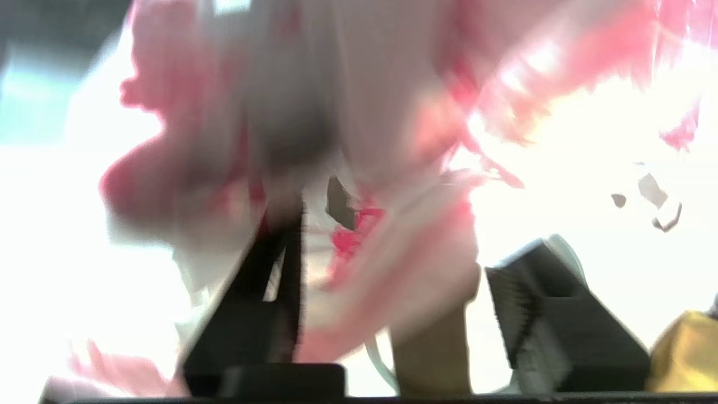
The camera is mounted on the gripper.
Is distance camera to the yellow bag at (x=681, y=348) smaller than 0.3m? No.
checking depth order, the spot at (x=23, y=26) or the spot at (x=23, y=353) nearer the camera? spot at (x=23, y=26)
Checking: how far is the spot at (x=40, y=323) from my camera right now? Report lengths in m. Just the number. 0.333
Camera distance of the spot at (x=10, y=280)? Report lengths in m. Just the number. 0.323
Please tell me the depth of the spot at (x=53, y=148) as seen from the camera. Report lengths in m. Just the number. 0.301
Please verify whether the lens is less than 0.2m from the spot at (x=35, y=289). No.
